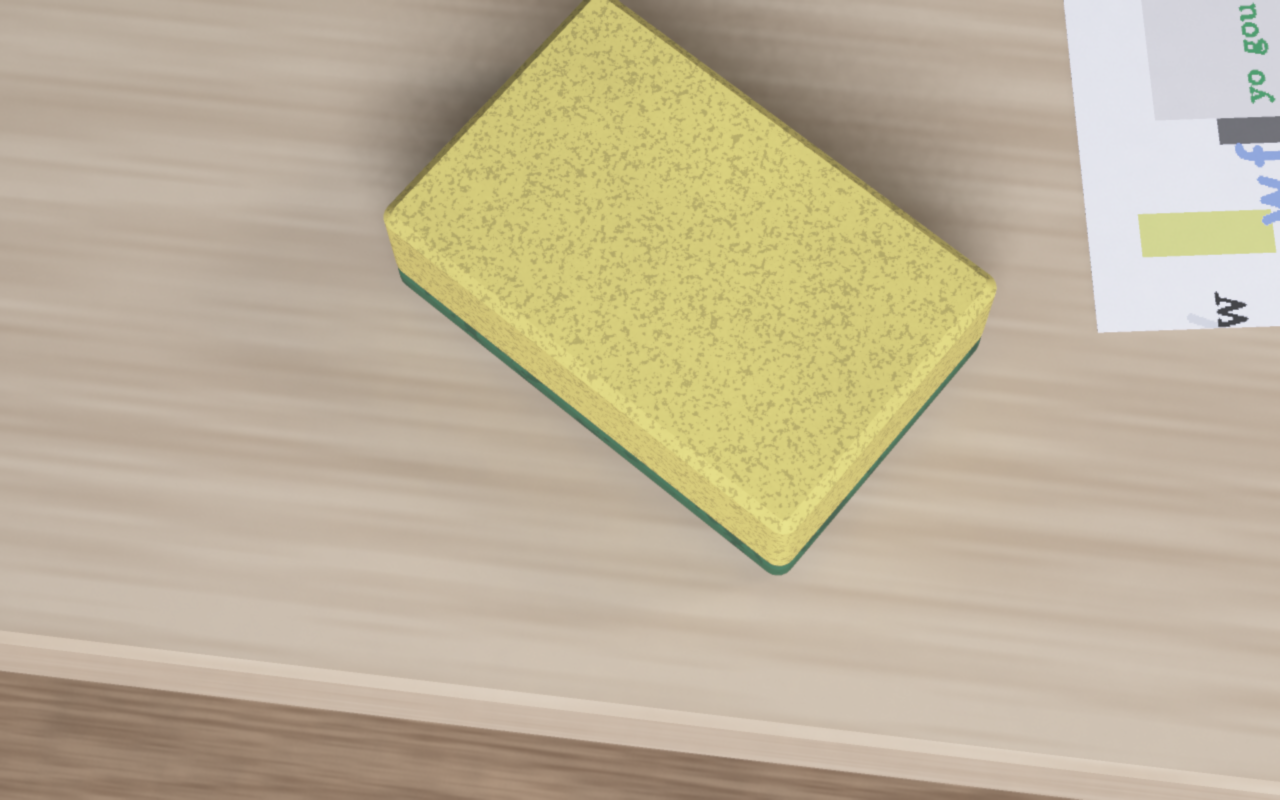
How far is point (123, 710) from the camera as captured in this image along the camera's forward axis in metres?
1.34

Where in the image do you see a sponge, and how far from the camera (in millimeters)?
(689, 279), 436 millimeters

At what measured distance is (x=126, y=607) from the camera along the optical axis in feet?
1.47

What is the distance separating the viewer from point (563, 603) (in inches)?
17.60

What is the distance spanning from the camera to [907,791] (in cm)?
131.4

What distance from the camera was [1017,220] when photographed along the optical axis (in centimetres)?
47.1

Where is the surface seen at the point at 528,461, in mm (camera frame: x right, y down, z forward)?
(-21, 12, 456)

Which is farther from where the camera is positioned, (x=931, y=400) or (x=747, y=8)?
(x=747, y=8)

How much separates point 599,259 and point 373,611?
0.08 meters

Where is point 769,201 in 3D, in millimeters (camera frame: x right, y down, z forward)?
(24, -37, 440)

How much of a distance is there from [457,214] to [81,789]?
37.64 inches

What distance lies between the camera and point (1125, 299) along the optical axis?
46.5cm

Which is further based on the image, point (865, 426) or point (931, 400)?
point (931, 400)

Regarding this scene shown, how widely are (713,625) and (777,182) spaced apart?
0.08 meters

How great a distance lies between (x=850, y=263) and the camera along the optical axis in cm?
43.6

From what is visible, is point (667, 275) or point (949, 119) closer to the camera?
point (667, 275)

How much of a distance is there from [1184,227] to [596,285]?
0.396ft

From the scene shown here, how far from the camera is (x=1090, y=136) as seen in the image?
1.565 feet
